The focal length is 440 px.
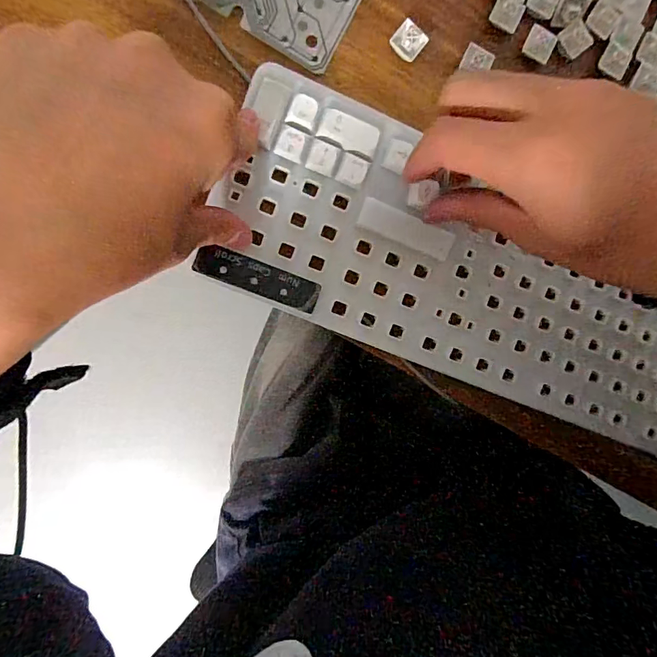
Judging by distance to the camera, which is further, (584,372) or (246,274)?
(584,372)

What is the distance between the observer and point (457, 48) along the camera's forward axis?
261 mm

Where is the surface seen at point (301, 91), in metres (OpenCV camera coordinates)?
(-0.016, -0.136, 0.247)

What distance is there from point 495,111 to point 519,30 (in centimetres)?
12.9

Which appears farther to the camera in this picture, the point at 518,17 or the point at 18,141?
the point at 518,17

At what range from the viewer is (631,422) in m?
0.295

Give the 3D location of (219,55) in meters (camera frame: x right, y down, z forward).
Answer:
(-0.062, -0.155, 0.245)

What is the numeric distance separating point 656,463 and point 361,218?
263 mm

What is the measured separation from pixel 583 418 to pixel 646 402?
4.8 centimetres

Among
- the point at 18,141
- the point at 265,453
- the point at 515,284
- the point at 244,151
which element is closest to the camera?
the point at 18,141

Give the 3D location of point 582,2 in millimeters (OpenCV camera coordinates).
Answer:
(151, -195, 255)

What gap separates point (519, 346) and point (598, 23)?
8.05 inches

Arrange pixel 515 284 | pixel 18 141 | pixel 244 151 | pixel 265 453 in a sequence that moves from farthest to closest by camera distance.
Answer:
pixel 265 453 > pixel 515 284 > pixel 244 151 > pixel 18 141

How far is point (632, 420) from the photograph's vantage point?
0.295 m

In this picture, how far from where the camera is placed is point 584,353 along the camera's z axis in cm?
28.5

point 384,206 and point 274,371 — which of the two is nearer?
point 384,206

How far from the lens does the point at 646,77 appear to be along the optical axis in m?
0.270

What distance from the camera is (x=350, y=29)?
253 millimetres

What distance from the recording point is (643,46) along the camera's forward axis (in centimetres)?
26.8

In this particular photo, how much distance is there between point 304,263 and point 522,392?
16.1 centimetres

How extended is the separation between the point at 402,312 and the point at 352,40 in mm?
164

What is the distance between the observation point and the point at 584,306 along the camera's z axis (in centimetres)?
28.0

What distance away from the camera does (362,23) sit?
25.4 centimetres
